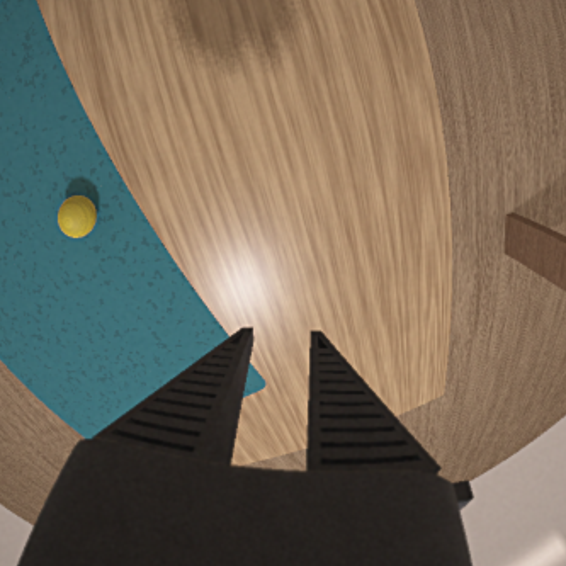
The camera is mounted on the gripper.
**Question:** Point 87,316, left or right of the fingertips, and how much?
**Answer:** 267 mm to the left

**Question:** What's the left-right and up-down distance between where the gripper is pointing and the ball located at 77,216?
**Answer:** 209 mm to the left; 20 mm up

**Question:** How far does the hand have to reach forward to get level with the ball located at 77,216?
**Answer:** 130 mm

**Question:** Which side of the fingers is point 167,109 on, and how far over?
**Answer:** 128 mm to the left

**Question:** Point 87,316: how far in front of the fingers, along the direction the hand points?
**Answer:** 155 mm

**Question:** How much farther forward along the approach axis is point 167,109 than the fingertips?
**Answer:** 192 mm

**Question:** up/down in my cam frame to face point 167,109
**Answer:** up

